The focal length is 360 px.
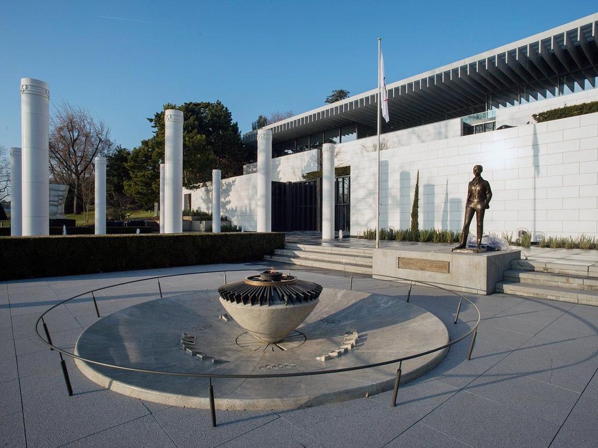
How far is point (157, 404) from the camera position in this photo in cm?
378

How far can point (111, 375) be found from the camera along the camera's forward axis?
13.9 feet

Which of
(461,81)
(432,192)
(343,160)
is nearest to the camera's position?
(432,192)

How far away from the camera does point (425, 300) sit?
8.72 metres

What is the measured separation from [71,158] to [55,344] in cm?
5222

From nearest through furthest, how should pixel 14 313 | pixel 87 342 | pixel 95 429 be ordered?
1. pixel 95 429
2. pixel 87 342
3. pixel 14 313

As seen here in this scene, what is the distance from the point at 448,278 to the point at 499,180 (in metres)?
11.4

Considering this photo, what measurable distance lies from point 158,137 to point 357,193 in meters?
25.4

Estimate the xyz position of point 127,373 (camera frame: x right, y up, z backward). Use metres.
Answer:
(-2.07, -1.81, -4.36)

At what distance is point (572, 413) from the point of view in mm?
3547

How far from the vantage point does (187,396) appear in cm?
369

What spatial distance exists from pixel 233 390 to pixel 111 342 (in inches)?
100

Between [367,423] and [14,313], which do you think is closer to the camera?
[367,423]

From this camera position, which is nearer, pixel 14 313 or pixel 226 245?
pixel 14 313

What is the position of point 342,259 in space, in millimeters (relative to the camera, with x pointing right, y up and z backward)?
(1865, -1527, -15194)

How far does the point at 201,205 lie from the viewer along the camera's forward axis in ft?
149

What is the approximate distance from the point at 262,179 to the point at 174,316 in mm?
17407

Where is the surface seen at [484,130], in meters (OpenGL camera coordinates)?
(13.51, 6.82, -25.68)

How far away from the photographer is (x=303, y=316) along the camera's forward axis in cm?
531

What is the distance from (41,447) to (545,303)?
31.6 ft

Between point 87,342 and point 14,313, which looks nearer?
point 87,342

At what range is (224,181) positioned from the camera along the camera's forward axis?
40.9 metres

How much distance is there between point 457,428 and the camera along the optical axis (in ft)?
10.8
